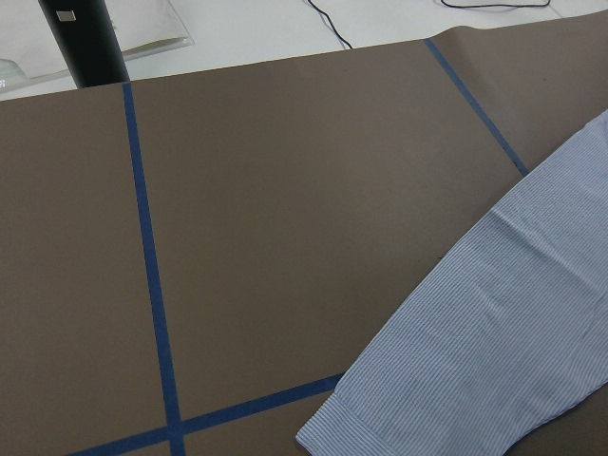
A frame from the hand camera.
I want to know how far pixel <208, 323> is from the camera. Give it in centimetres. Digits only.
36.9

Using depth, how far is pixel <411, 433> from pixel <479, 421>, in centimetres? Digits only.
5.5

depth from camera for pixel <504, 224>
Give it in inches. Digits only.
17.4

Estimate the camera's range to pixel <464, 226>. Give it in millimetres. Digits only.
441

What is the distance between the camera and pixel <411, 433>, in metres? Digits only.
0.328

